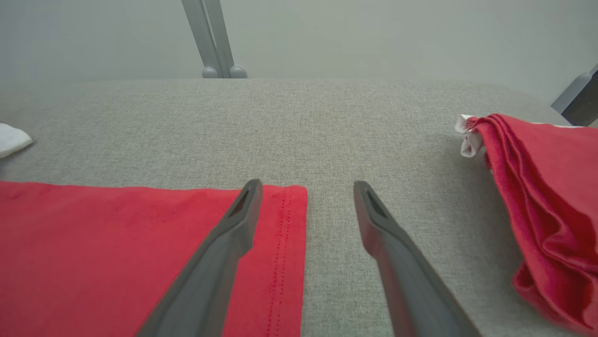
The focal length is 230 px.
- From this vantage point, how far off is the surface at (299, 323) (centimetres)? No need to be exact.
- 12 centimetres
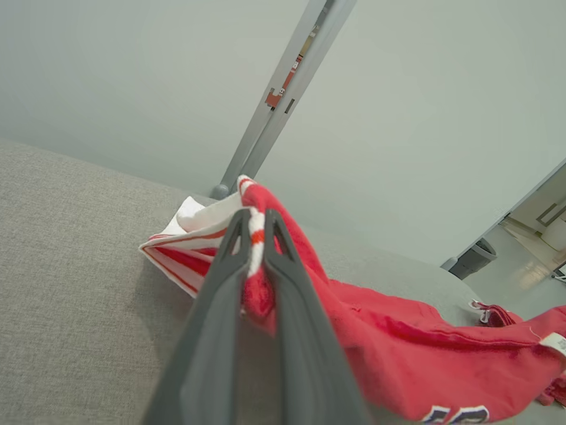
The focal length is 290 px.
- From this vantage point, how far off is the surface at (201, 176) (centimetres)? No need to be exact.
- 69 centimetres
